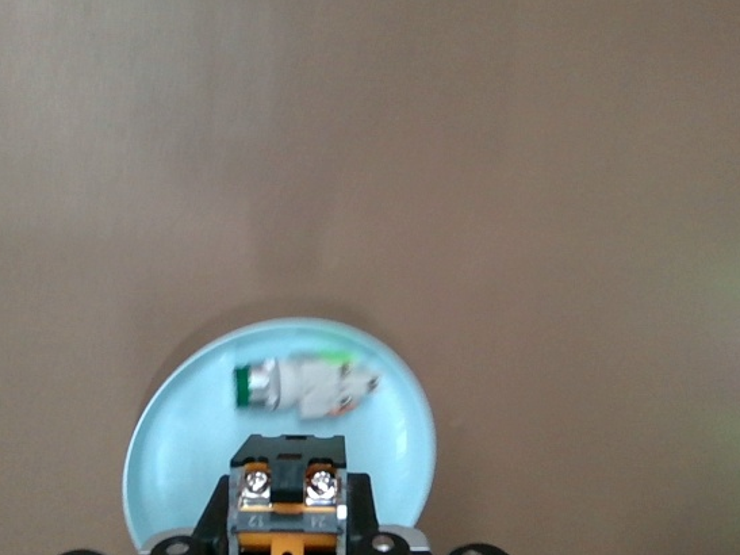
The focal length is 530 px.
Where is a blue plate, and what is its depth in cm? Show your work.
Location: (175, 435)
Endpoints: (129, 444), (430, 414)
Apparent size = √((430 - 129)² + (444 - 414)²) = 302 px
Real size ≈ 17.8 cm
Distance = focal length × real size / apparent size = 530 × 17.8 / 302 = 31.2 cm
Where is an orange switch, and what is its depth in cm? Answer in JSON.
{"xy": [288, 511], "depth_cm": 13.1}
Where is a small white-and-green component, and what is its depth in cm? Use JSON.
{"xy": [303, 383], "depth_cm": 28.4}
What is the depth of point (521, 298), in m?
0.355
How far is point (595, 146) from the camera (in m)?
0.352
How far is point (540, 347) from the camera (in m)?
0.365
